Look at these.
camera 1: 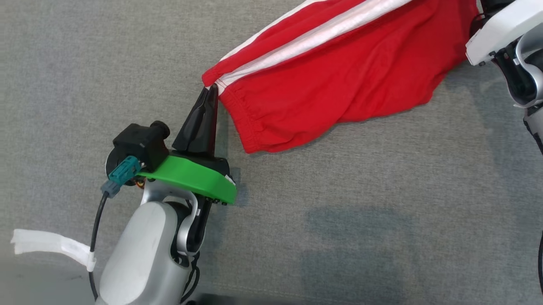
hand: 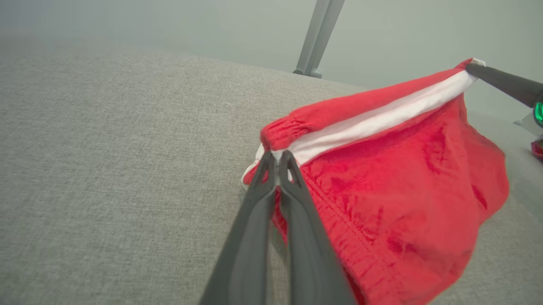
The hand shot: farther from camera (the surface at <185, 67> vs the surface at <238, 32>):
the surface at <238, 32>
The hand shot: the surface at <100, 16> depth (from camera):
484 millimetres
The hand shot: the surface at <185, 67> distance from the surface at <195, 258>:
225 millimetres
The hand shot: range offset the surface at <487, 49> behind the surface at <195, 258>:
483 millimetres
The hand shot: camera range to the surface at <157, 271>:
111 millimetres
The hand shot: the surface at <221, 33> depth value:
535 millimetres
